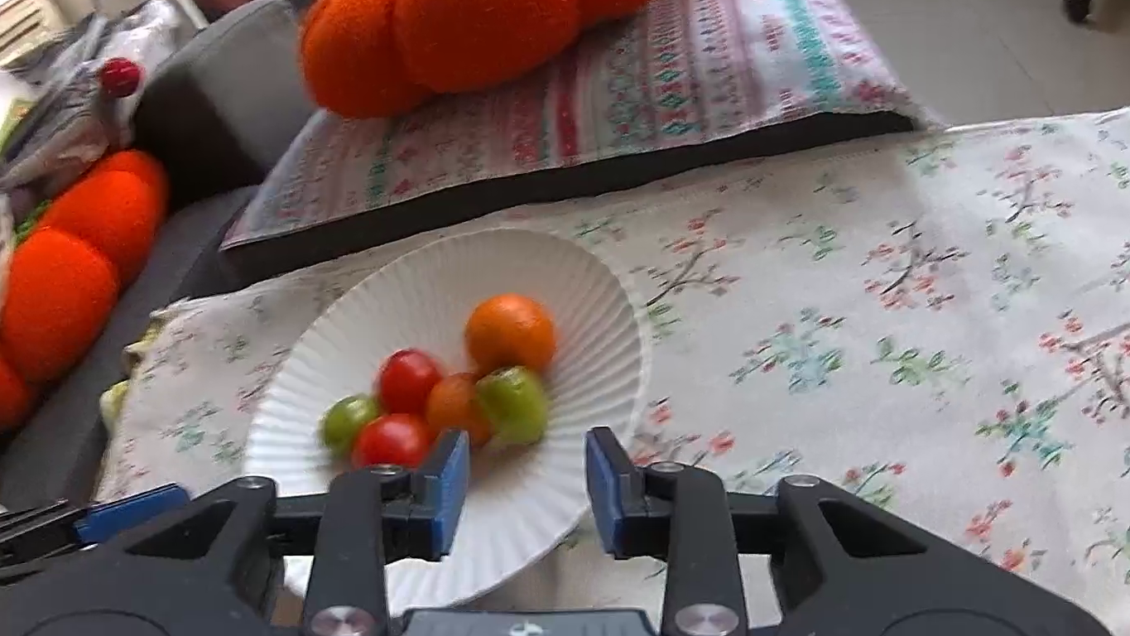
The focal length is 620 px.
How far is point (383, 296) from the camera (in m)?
0.355
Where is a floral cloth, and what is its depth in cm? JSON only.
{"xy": [944, 324], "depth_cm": 23.1}
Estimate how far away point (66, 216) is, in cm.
49.1
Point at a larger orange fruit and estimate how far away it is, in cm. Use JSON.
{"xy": [507, 331], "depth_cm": 27.1}
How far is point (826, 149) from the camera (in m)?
0.320
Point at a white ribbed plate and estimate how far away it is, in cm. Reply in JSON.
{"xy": [526, 496], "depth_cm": 24.1}
